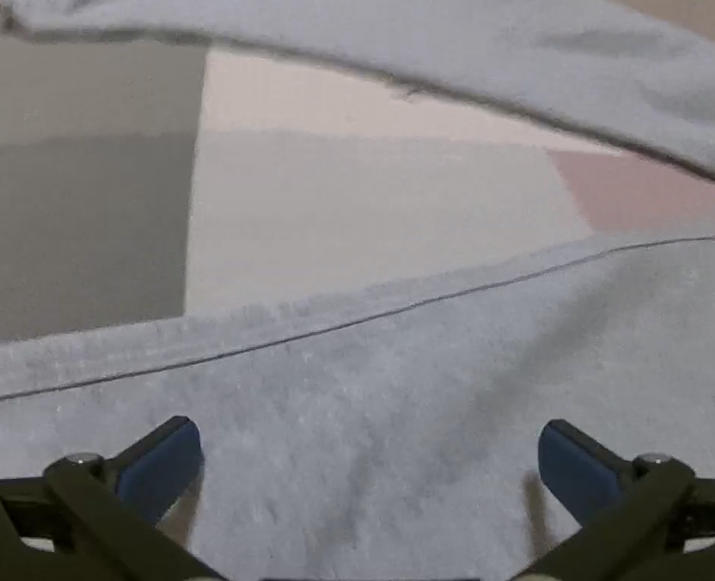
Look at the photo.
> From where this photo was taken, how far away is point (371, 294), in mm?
About 199 mm.
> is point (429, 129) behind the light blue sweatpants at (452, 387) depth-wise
Yes.
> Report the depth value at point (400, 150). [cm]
Its depth is about 25.8 cm.
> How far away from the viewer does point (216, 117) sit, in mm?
Looks like 255 mm.
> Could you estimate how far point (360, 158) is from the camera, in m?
About 0.250 m.
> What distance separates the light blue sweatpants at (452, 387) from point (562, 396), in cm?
It's about 3.9 cm.
